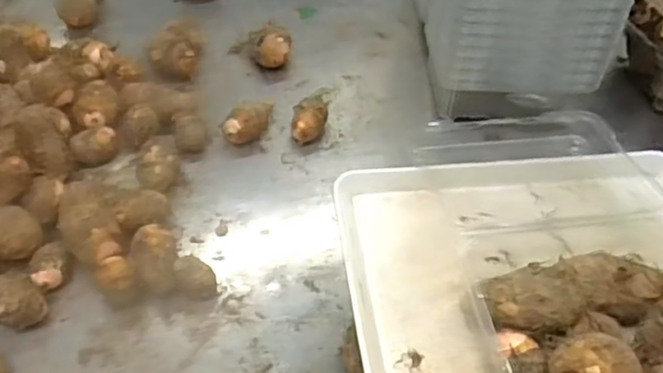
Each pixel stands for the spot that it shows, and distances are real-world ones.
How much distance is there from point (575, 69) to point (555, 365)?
1.302 ft

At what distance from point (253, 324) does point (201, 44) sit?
437mm

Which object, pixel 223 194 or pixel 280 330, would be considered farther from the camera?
pixel 223 194

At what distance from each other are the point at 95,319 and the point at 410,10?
1.942ft

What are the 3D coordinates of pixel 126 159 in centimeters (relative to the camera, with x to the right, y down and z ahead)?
(-22.5, -2.9, 67.8)

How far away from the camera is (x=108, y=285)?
0.545 m

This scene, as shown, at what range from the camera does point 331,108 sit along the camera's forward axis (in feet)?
2.518

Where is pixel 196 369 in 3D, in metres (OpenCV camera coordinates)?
(-0.119, 0.160, 0.533)

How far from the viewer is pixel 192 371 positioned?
0.531m

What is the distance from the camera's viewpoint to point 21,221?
1.842ft

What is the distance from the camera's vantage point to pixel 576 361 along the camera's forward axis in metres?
0.388

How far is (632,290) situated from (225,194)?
39.2cm

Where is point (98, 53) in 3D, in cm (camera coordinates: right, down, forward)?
(-27.9, -15.8, 74.5)

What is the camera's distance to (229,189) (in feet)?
2.201

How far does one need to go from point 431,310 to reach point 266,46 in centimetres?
44.2

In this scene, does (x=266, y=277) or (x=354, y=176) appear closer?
(x=354, y=176)

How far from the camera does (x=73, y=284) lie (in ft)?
1.906

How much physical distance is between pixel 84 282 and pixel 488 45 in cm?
47.2

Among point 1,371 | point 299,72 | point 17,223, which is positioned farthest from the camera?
point 299,72

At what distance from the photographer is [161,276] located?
1.818ft

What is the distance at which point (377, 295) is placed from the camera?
47.3cm

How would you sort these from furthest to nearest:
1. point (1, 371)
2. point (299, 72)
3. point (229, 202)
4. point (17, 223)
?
point (299, 72) → point (229, 202) → point (17, 223) → point (1, 371)
